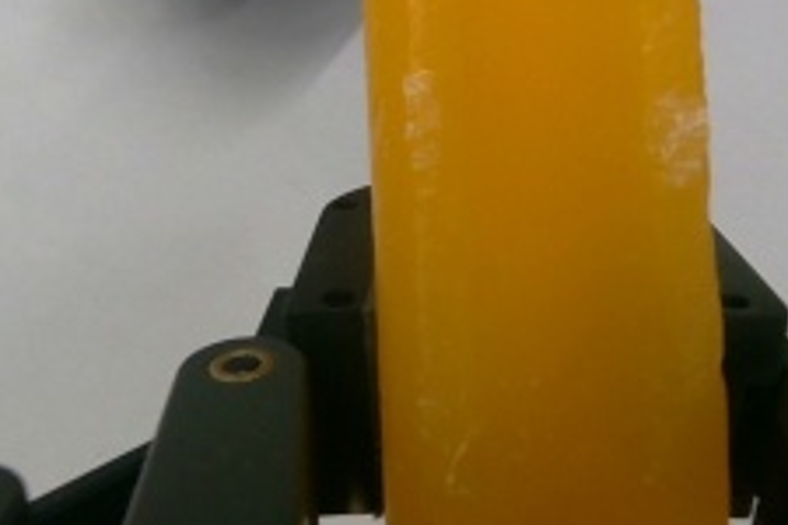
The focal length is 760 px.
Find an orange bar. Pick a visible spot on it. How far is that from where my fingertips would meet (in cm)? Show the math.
Where the fingertips would meet: pixel (489, 237), depth: about 10.8 cm
Orange bar: pixel (551, 334), depth: about 7.4 cm
Forward = object depth - fingertip depth = 7.4 - 10.8 = -3.4 cm
Right of the fingertips: about 0.5 cm
Down from the fingertips: about 1.1 cm
Straight-line distance = sqrt(forward^2 + right^2 + down^2) = sqrt((-3.4)^2 + 0.5^2 + 1.1^2) = 3.6 cm
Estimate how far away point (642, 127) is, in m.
0.07
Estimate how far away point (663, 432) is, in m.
0.07
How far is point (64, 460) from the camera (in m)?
0.20
